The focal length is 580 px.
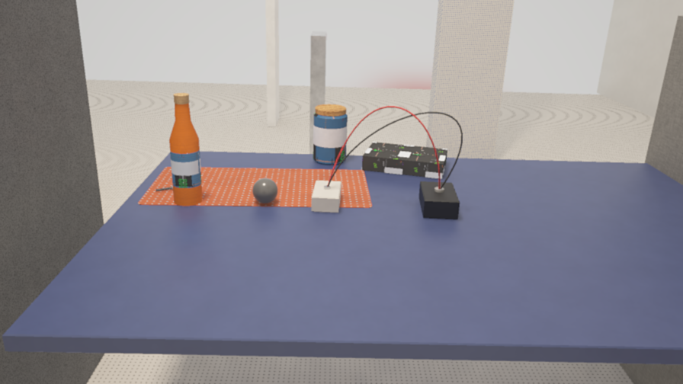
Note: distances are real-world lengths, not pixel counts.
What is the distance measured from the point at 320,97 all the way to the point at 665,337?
2177 mm

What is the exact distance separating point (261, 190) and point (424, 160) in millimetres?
442

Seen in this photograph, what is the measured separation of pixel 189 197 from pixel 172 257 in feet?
0.77

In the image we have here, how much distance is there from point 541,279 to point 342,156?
67.8 cm

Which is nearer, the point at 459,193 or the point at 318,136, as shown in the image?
the point at 459,193

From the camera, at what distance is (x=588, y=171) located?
5.028 ft

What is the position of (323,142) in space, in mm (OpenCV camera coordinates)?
(-46, -126, 1490)

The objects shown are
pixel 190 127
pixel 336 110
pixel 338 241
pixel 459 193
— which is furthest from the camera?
pixel 336 110

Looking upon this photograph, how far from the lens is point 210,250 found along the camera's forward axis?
1039 millimetres

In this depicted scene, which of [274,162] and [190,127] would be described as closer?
[190,127]

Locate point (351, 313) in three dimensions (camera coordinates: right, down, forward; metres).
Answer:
(0.014, 0.180, 0.861)

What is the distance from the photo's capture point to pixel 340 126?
1480mm

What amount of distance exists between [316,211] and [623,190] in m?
0.76

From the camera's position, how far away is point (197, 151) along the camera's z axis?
3.947 feet

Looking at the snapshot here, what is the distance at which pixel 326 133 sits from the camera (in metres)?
1.48

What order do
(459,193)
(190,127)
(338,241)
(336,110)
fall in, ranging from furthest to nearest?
(336,110)
(459,193)
(190,127)
(338,241)

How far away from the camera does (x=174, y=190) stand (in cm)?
122.0

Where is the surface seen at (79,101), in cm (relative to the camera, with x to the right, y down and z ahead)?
(-67.7, -23.4, 150.1)

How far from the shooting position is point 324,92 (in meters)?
2.81

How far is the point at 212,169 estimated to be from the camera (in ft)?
4.76

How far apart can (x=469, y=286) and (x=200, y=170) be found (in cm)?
61.1

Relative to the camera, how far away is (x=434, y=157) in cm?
147.1

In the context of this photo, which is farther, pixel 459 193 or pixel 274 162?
pixel 274 162
